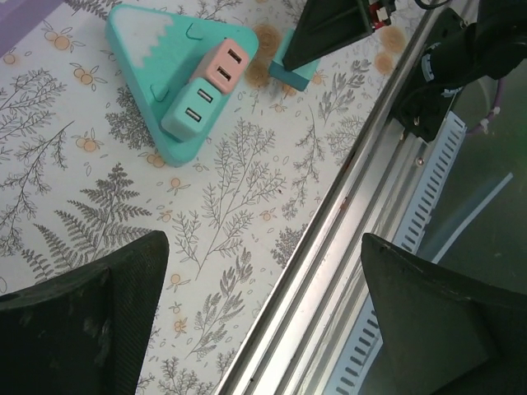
- To grab the purple power strip, should the gripper head left or right in the camera's view?
A: left
B: right
- A
- If the purple power strip slid straight away from the gripper, which way would it move across this image, left or right?
A: left
B: right
- A
